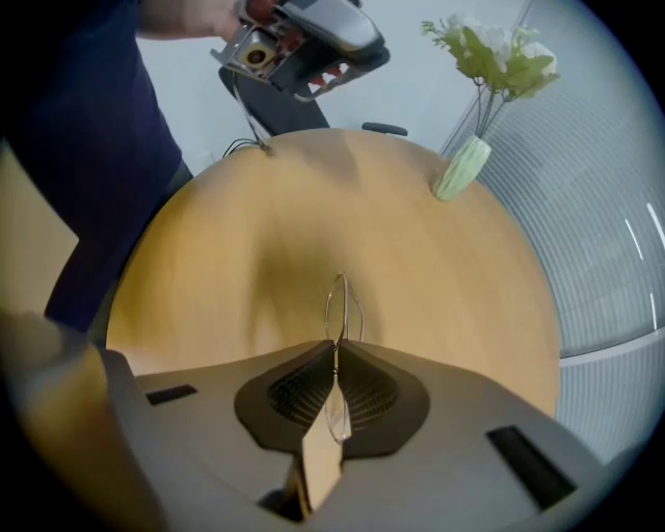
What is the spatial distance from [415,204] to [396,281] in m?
0.15

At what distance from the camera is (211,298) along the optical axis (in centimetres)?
12.9

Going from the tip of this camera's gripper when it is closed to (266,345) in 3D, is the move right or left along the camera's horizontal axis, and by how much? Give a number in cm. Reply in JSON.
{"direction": "left", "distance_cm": 5.3}

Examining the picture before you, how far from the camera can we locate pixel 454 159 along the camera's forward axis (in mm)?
191

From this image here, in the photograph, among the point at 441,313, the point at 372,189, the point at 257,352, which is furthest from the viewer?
the point at 372,189

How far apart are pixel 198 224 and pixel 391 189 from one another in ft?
0.94

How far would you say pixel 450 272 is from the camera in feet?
0.61

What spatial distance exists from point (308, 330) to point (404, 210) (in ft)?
0.70

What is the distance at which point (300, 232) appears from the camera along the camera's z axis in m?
0.18

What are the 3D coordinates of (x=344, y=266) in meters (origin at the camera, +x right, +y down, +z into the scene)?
(0.011, 0.003, 0.166)

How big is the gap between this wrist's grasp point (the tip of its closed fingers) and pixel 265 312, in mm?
64

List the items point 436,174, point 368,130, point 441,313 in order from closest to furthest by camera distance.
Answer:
point 441,313 < point 436,174 < point 368,130

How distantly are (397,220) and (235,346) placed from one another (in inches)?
9.46

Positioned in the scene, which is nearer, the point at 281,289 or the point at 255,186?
the point at 281,289

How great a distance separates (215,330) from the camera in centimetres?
11.8

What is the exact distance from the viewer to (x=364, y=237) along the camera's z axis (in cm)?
18.7

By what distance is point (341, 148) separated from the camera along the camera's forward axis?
0.27 m

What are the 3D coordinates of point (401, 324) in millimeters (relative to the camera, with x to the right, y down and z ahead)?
(69, 63, 148)

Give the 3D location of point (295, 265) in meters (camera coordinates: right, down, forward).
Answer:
(-0.040, 0.002, 0.158)

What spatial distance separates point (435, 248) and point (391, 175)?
0.16 meters

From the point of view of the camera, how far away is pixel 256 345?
121mm

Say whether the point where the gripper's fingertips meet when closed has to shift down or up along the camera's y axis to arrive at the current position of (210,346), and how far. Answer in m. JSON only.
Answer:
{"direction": "down", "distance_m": 0.023}

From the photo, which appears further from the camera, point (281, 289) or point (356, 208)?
point (356, 208)

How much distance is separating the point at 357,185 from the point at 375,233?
9.2cm

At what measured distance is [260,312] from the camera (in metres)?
0.13

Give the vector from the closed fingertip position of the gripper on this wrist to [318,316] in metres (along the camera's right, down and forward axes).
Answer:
(-0.008, -0.004, 0.034)

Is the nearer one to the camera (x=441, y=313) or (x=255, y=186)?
(x=441, y=313)
